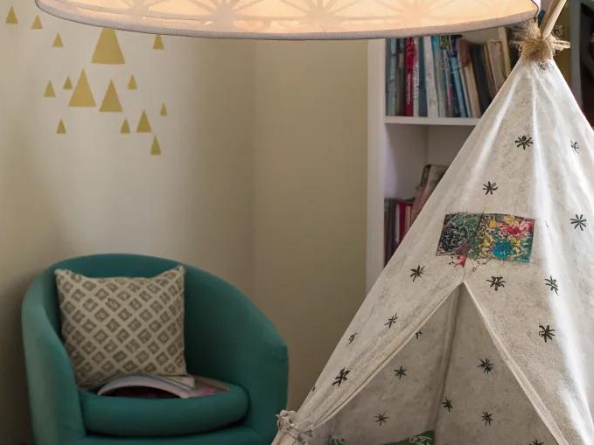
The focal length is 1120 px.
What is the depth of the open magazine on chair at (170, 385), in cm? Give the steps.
Endpoints: (100, 387), (228, 386)
True size ≈ 36.8 cm
Size in the image = √((228 − 100)² + (387 − 386)²) = 128 px
Distance = focal length × true size ÷ size in the image = 1120 × 36.8 ÷ 128 = 322.0 cm
